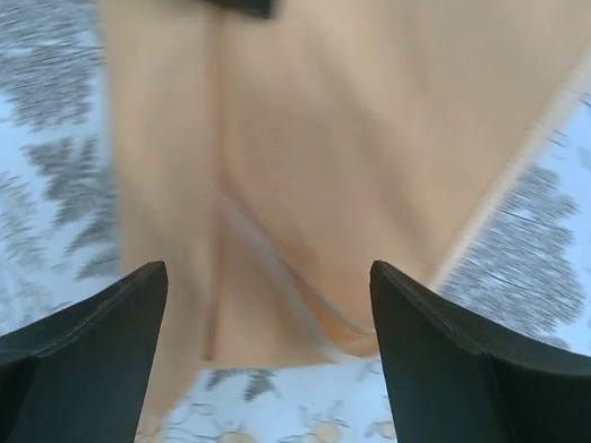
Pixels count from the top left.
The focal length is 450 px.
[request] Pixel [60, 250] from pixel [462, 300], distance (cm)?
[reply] about 18.5 centimeters
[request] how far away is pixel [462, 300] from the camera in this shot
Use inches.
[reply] about 7.9 inches
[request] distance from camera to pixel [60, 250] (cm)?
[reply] about 20.2 centimeters
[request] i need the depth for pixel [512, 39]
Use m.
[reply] about 0.181 meters
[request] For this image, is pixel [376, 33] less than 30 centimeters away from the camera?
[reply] yes
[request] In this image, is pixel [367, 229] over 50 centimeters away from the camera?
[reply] no
